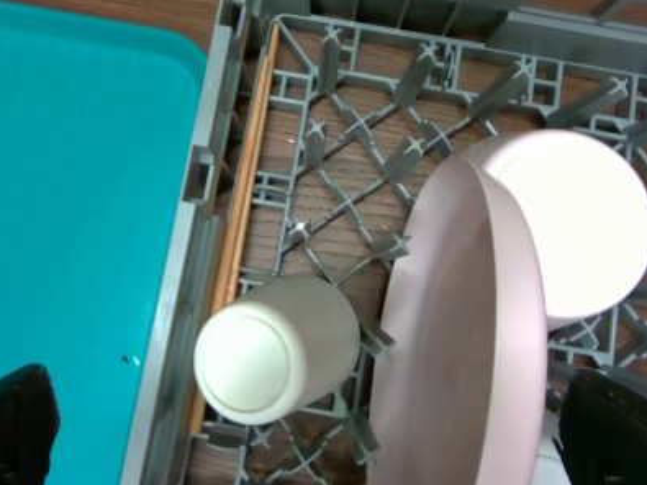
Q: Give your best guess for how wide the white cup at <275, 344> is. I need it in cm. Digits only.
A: 5.9
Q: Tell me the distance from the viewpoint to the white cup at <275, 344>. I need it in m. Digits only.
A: 0.245
